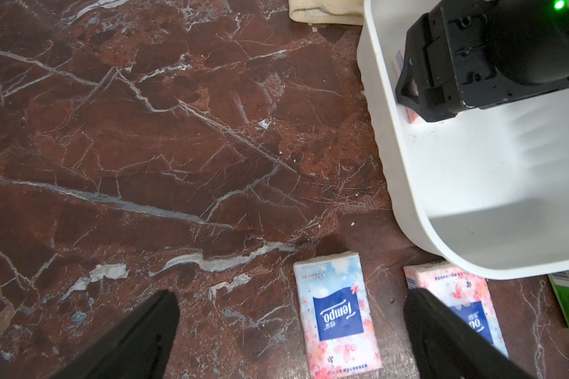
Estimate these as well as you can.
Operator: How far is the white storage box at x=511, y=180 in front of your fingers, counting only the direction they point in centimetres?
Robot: 13.6 cm
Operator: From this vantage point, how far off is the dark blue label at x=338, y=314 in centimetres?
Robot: 17.4 cm
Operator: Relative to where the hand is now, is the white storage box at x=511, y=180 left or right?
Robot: Right
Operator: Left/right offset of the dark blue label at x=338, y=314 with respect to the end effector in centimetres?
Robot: Right: 3.5 cm
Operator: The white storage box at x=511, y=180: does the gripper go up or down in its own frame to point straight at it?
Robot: Down
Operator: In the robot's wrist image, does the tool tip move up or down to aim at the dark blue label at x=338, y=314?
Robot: Down
